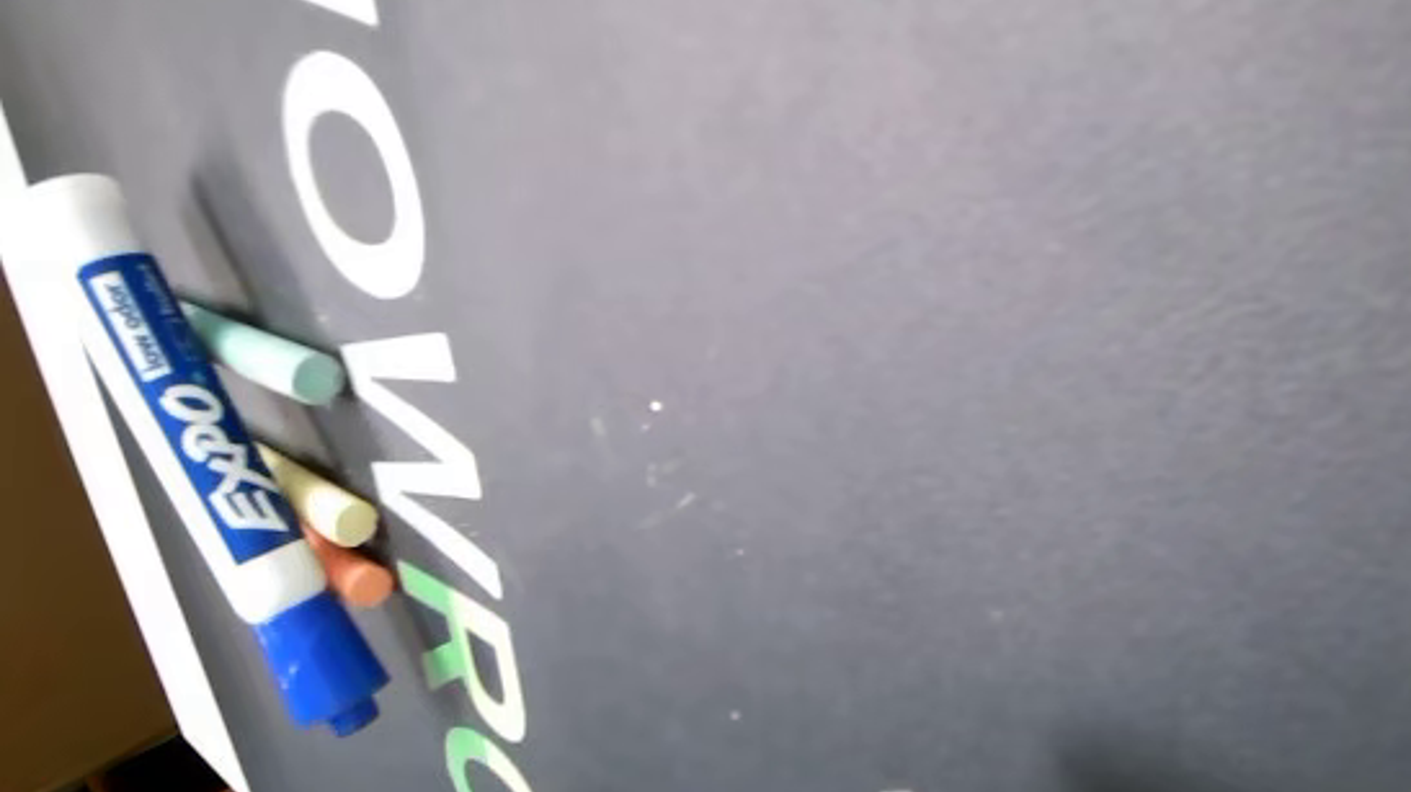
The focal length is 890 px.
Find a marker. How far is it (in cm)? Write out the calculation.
Location: (150, 365)
Edges: (53, 182), (354, 729)
Apparent size = sqrt((354 - 53)^2 + (729 - 182)^2) = 624 px
Physical size: about 12.0 cm
Distance = focal length * physical size / apparent size = 890 * 12.0 / 624 = 17.1 cm
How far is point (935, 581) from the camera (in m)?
0.098
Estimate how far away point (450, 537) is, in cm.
16.6
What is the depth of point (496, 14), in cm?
10.9
